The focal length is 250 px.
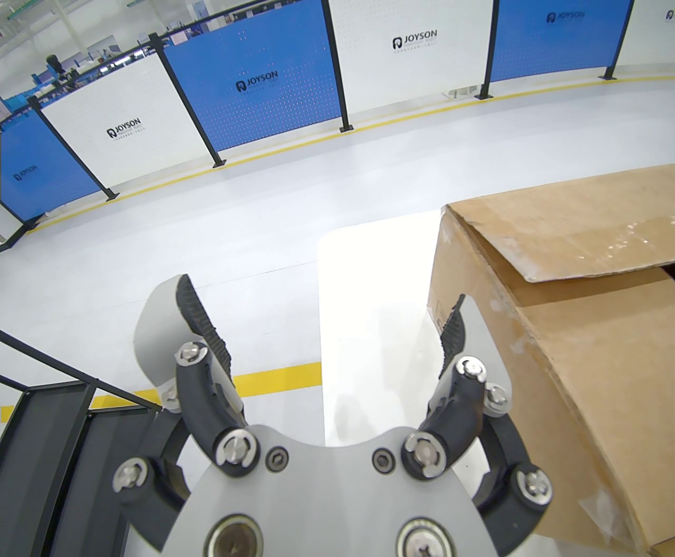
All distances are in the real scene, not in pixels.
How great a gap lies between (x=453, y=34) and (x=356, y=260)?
274.7 cm

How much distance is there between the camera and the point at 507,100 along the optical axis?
221.5cm

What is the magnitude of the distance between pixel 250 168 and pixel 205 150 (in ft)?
1.908

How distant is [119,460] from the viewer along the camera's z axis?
2.965ft

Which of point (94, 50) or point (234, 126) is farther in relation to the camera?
point (94, 50)

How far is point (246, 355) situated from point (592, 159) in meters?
2.378

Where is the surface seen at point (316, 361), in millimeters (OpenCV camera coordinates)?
(-36, 329, 1051)

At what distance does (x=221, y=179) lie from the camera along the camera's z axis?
7.580 ft

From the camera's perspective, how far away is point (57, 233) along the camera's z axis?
2417 millimetres

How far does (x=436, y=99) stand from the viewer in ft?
7.813

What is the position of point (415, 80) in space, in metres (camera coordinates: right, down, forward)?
(0.816, -1.830, 2.199)

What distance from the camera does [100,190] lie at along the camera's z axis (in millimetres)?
2638

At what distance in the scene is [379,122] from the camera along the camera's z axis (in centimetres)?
240.9

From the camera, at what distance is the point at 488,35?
1962 millimetres

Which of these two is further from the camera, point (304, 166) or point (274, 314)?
point (304, 166)

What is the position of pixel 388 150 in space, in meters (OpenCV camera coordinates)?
(0.516, -1.072, 2.020)

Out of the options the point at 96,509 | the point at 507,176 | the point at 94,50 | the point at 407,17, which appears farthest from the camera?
the point at 94,50

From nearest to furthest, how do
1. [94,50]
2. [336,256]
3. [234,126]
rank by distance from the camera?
[336,256] → [234,126] → [94,50]

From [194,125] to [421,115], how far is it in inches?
84.65

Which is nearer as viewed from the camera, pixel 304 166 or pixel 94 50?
pixel 304 166

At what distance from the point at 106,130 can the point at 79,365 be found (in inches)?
89.26

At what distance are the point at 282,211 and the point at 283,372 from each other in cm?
113.7

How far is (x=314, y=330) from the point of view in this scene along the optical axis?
3.713ft
